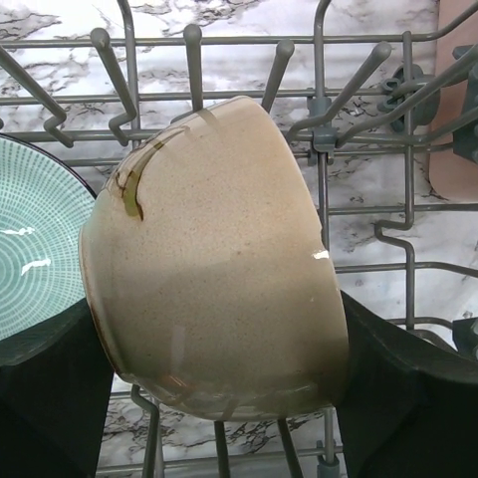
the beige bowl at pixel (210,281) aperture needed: 6.5 cm.
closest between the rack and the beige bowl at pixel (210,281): The beige bowl.
